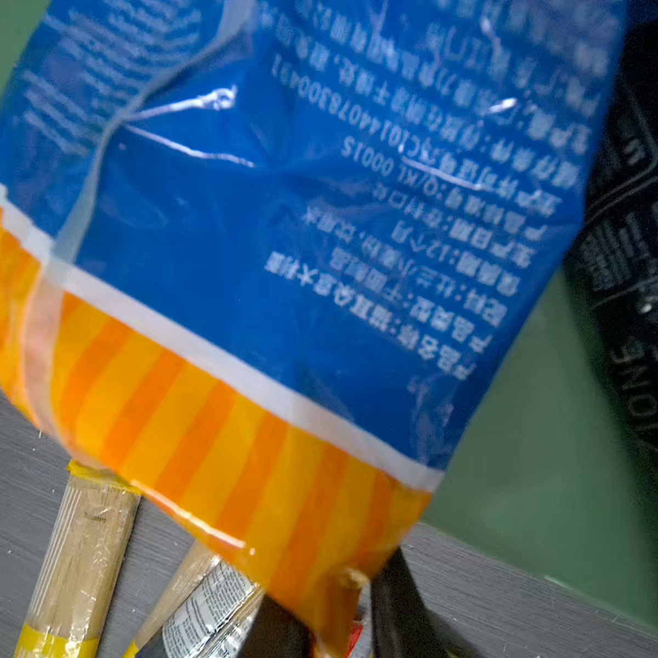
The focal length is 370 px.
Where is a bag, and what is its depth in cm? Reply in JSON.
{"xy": [267, 211], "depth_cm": 7.4}
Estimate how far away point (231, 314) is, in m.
0.072
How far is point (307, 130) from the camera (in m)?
0.074
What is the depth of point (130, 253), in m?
0.076
